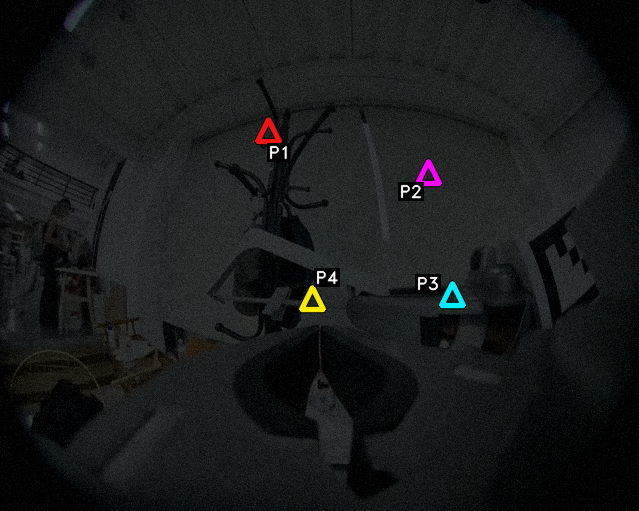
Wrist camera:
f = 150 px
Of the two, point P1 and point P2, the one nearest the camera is point P2.
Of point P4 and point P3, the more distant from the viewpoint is point P4.
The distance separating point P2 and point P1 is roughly 127 cm.
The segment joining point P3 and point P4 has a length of 73 cm.
